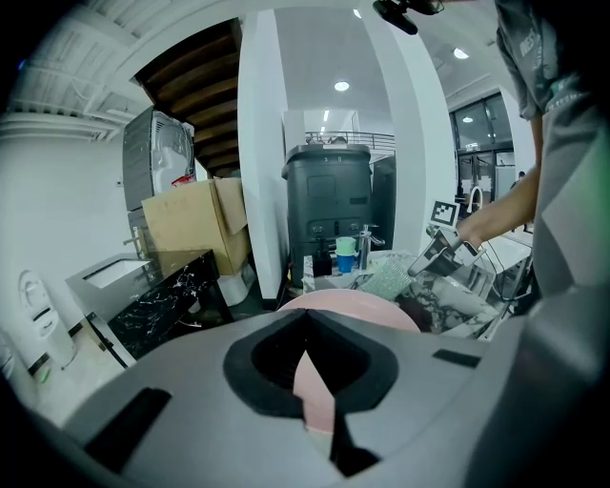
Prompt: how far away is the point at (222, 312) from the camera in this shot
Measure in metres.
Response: 0.659 metres.

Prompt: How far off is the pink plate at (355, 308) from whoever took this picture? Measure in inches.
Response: 10.7 inches.

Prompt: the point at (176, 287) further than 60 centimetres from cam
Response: No.

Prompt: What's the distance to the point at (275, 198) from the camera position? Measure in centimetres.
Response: 110.0 centimetres.

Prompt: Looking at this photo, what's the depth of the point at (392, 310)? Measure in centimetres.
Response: 23.0 centimetres.

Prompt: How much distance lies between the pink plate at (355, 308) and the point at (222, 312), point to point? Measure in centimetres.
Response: 70.2 centimetres.

